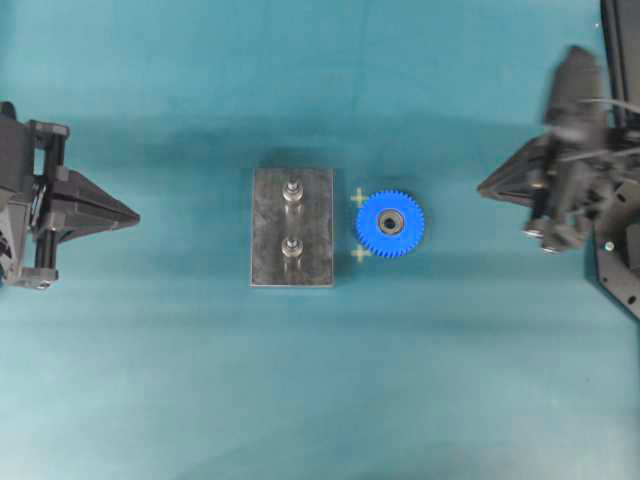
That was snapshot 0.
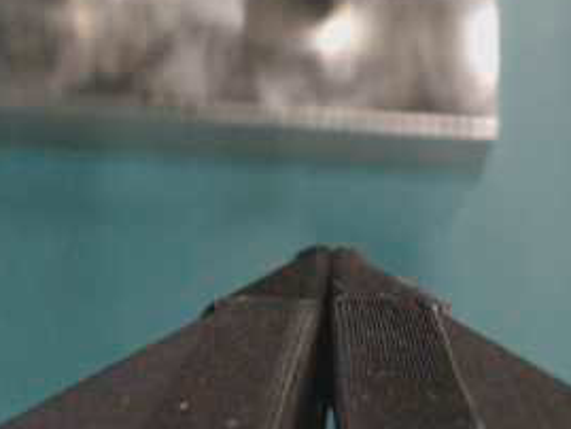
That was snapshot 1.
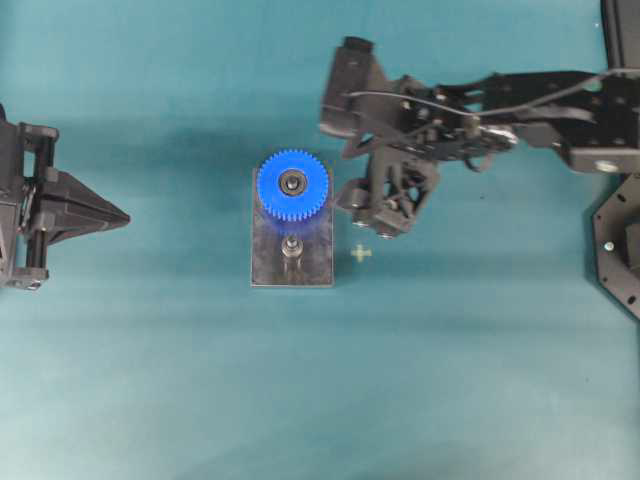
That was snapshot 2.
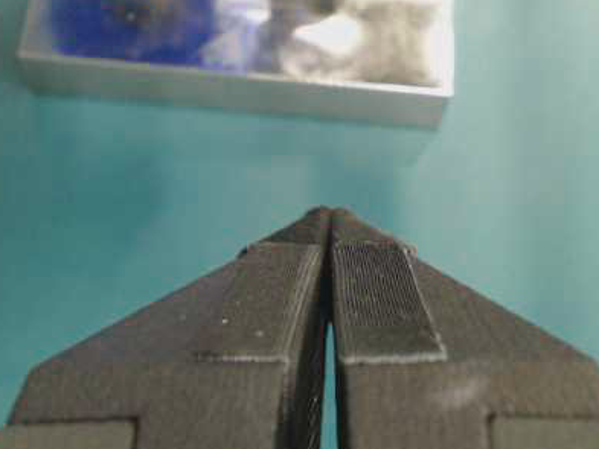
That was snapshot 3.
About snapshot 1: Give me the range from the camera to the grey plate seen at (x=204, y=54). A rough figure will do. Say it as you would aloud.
Thirty-four centimetres.
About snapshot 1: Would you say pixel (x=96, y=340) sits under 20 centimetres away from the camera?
No.
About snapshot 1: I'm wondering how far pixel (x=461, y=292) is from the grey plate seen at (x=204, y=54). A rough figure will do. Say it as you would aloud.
Nine centimetres.
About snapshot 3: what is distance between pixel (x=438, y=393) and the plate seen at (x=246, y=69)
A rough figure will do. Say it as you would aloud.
Twenty-six centimetres.
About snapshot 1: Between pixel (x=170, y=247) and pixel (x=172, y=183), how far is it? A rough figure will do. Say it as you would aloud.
Two centimetres.
